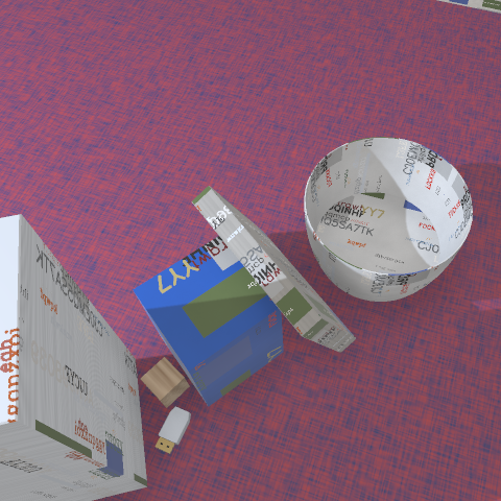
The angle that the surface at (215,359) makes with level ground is 89°.
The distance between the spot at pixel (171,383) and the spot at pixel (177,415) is 0.029 meters.
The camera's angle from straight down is 30°.
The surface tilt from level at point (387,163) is 83°.
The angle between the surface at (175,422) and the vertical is 90°.
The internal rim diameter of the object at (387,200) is 0.149 meters.
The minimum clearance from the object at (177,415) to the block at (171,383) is 0.007 meters.
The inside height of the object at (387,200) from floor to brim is 0.075 meters.
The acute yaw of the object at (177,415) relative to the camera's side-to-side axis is 65°.
